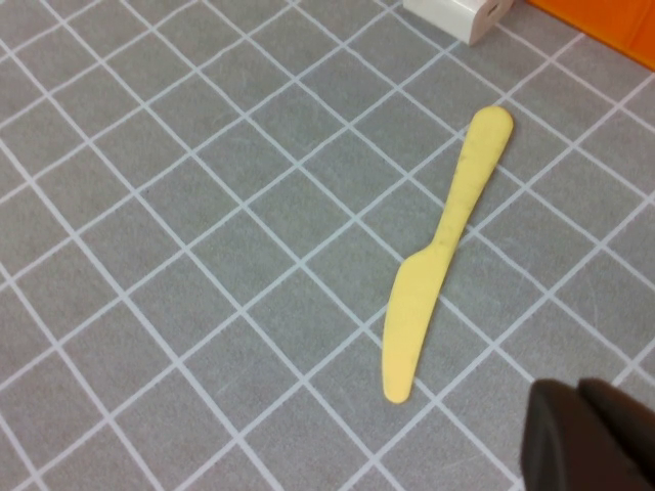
(1) Distance of point (440, 133) from the lens? (in cm) A rough figure will do. Answer in a sentence.
Solution: The distance from the camera to point (440, 133) is 35 centimetres.
(2) Tell me the distance between the camera and point (390, 393). (in cm) A rough figure will do. Answer in a sentence.
Solution: The distance between the camera and point (390, 393) comes out to 28 centimetres.
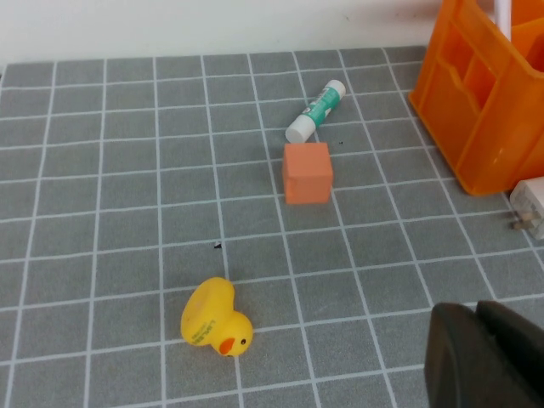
(3) Distance of point (408, 47) from the lens? (in cm) A rough figure will do. Answer in a sentence.
Solution: The distance from the camera to point (408, 47) is 60 centimetres.
(4) Tell me the distance between the camera and point (163, 91). (in cm) A rough figure will do. Answer in a sentence.
Solution: The distance between the camera and point (163, 91) comes out to 54 centimetres.
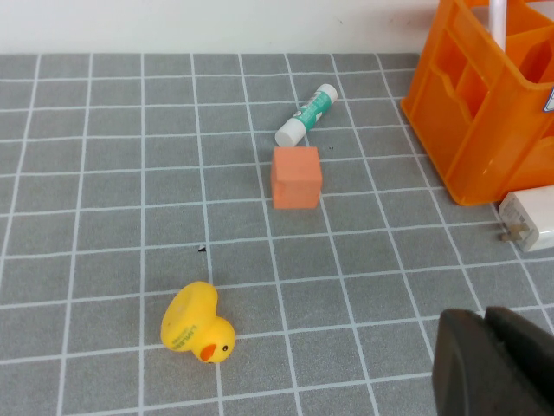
(5) Distance of point (482, 89) from the lens? (in cm) A rough figure will do. Answer in a sentence.
Solution: The distance from the camera to point (482, 89) is 41 centimetres.
(6) Tell me the distance between the camera and point (67, 386). (in cm) A rough figure will do. Answer in a sentence.
Solution: The distance between the camera and point (67, 386) comes out to 34 centimetres.
